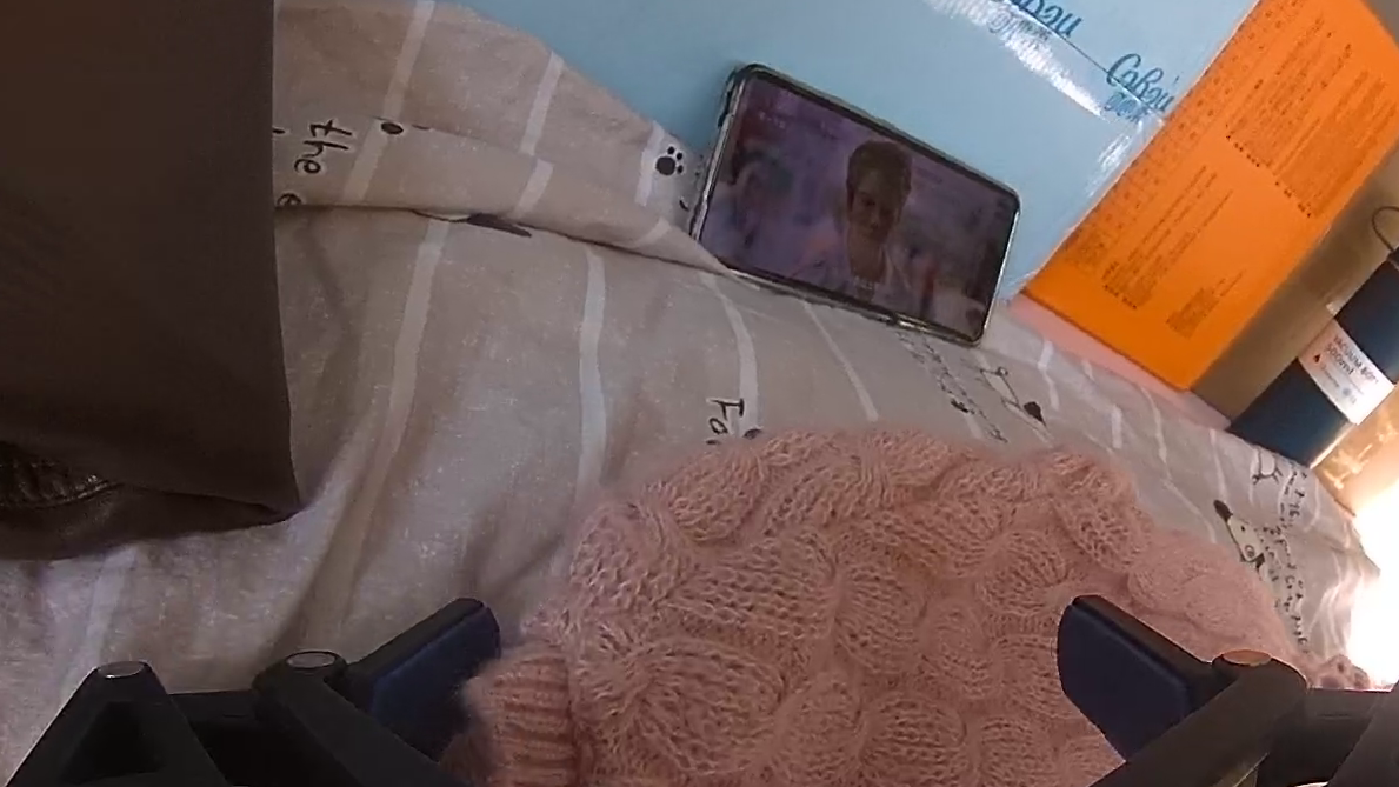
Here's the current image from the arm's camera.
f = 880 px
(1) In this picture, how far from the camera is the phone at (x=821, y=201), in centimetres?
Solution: Approximately 31.2 cm.
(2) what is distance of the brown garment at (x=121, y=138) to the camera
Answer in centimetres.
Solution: It's roughly 10.5 cm from the lens.
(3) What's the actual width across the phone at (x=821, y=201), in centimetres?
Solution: That'd be about 7.1 cm.
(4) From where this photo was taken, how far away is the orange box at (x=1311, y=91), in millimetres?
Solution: 422 mm or so.
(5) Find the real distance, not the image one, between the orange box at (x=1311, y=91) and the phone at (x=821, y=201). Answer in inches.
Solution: Estimated: 13.0 in.
